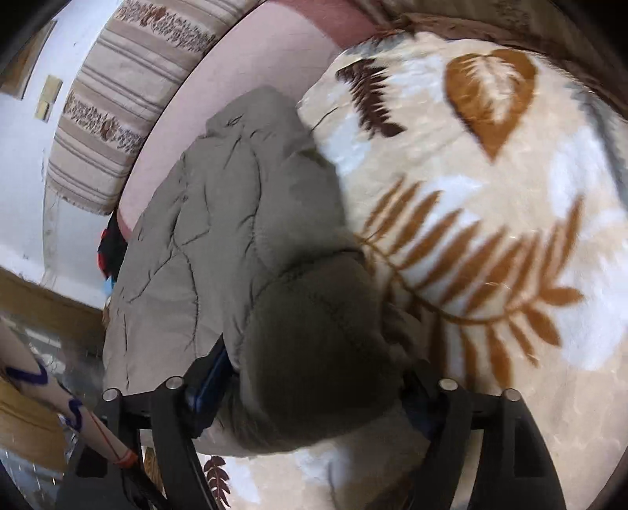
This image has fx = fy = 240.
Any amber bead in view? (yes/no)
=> no
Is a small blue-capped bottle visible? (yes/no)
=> no
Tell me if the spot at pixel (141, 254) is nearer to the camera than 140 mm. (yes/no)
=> no
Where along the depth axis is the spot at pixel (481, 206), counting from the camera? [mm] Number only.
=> 111
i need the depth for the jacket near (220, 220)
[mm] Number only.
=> 134
